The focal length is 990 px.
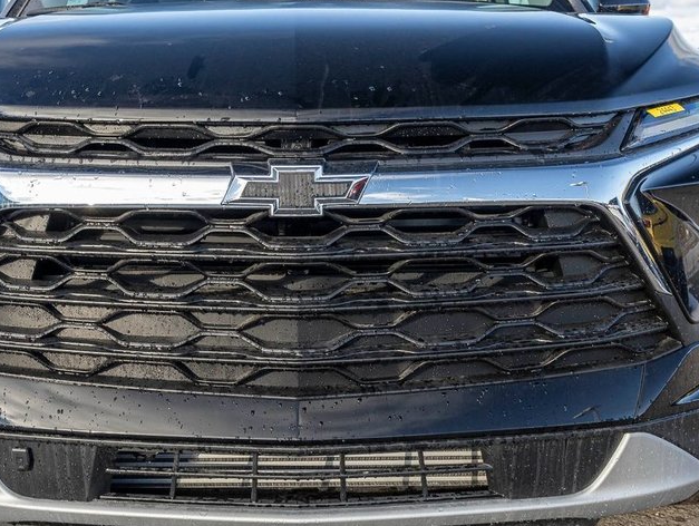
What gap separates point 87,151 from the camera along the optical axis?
5.71ft

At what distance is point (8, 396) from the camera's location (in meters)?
1.74

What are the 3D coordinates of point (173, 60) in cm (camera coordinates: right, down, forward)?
(-34, -39, 186)

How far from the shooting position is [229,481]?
174 centimetres

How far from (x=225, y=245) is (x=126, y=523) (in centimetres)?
51

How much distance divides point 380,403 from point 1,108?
0.88 meters

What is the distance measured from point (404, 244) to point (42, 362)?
0.68 metres

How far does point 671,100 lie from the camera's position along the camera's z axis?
76.4 inches

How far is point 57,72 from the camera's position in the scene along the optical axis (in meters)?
1.84

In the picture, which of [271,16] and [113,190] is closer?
[113,190]

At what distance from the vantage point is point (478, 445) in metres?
1.76

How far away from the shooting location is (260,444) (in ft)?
5.64

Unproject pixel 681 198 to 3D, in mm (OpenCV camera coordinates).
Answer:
(613, -120, 1857)

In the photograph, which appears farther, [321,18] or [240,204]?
[321,18]

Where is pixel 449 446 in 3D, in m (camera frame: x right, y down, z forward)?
(0.17, 0.32, 1.76)

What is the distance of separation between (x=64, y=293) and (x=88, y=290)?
44mm

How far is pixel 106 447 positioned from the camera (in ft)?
5.66

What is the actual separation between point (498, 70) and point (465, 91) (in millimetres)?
111

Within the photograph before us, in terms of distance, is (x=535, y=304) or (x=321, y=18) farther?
(x=321, y=18)

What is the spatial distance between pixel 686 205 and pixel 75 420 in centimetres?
118

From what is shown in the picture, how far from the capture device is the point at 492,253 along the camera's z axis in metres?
1.75
